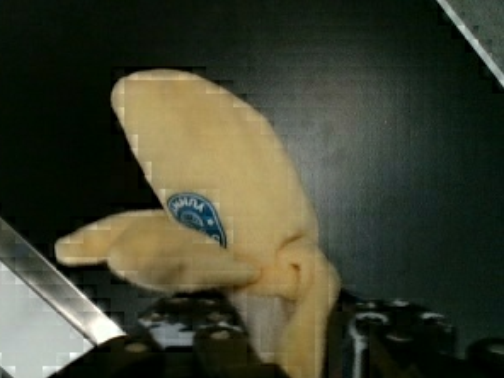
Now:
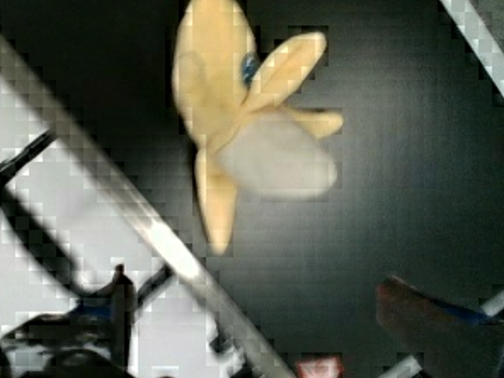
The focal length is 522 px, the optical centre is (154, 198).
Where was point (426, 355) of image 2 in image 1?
on the gripper
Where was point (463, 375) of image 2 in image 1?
on the gripper
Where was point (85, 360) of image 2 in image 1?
on the gripper
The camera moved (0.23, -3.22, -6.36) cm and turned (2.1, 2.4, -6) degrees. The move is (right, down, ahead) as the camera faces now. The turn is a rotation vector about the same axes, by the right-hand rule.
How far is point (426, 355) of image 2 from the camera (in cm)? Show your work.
In image 1: it moves with the camera, so can't triangulate
Depth by eye ≈ 14.6 cm
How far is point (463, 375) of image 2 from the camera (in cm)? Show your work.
In image 1: it moves with the camera, so can't triangulate
Depth by eye ≈ 12.7 cm
